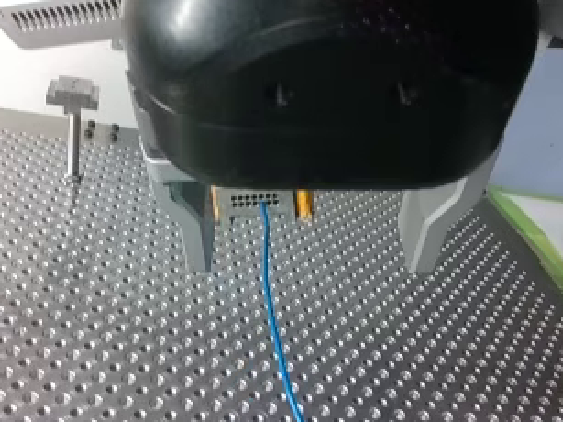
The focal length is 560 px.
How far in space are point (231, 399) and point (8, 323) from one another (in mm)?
175

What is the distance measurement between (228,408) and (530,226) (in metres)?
0.56

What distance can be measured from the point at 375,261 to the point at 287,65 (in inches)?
21.11

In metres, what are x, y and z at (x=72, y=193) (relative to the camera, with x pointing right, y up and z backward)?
(-0.217, 0.018, -0.574)

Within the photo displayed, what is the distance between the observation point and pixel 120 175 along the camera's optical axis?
2.071 feet

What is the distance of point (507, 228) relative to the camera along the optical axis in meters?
0.75

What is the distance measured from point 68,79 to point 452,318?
43.1 cm

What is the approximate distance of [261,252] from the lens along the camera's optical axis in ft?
1.84

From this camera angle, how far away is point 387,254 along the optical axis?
0.62 meters

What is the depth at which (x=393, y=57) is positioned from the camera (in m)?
0.08

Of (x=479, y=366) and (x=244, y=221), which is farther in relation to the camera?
(x=244, y=221)

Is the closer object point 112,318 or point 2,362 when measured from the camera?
point 2,362

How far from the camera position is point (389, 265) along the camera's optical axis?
1.962 ft

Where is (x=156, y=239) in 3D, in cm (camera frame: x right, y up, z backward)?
(-12.1, -2.8, -53.9)

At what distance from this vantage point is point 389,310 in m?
0.53

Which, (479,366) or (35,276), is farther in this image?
(479,366)

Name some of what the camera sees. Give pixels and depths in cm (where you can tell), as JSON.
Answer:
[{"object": "clip-topped post", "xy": [74, 129], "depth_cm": 56.2}, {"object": "blue cable", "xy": [275, 329]}, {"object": "connector", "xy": [255, 202]}]

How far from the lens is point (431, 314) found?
21.28 inches
